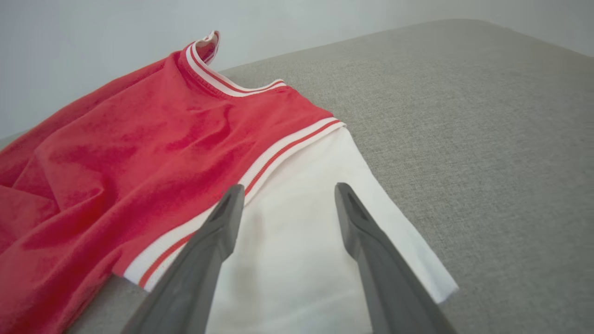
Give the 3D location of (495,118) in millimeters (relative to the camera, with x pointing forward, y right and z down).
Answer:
(155, 137, -47)

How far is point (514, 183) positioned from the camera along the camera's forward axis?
0.397 ft

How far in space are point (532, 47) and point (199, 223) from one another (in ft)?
1.180

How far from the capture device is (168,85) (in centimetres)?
21.1

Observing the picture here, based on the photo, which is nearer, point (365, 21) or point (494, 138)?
point (494, 138)

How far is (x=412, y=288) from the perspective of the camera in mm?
63

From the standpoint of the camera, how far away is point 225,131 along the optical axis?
0.178 meters

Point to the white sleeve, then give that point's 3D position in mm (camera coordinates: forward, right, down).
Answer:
(287, 241), at (121, -6, 30)

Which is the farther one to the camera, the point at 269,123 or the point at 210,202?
the point at 269,123

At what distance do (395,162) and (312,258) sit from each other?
0.081 meters

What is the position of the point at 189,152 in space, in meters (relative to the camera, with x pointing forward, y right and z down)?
(0.157, -0.076, -0.023)

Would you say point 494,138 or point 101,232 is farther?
point 494,138

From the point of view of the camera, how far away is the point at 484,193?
12.0cm

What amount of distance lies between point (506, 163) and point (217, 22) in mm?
539

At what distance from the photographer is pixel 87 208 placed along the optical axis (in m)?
0.140

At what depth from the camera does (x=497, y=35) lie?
26.1cm

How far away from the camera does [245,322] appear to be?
3.83 inches

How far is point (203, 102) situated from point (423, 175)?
0.192 metres
